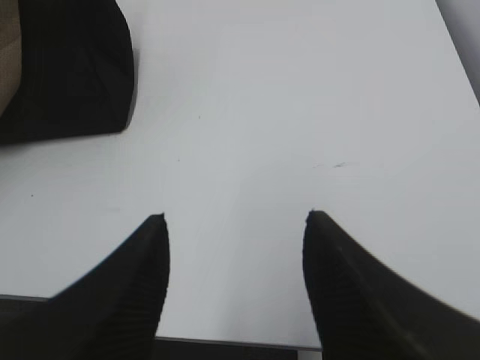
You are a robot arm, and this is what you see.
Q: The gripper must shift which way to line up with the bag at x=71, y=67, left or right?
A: left
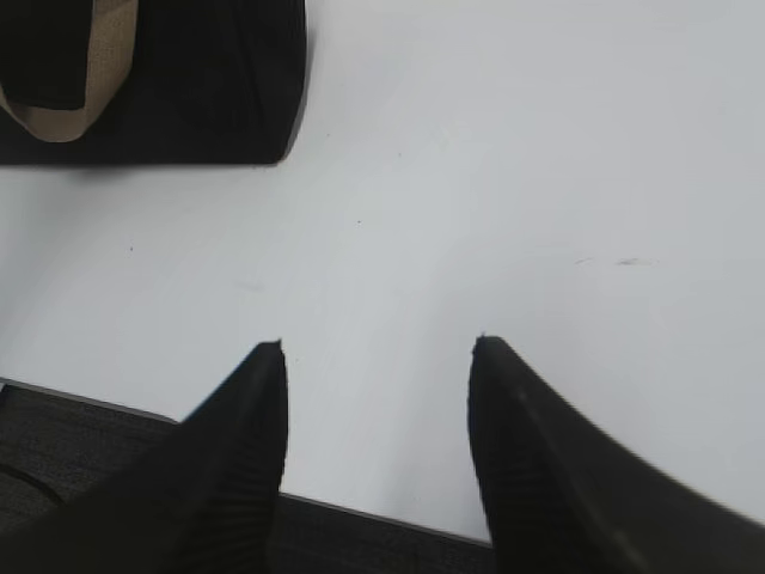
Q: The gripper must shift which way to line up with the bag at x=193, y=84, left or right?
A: left
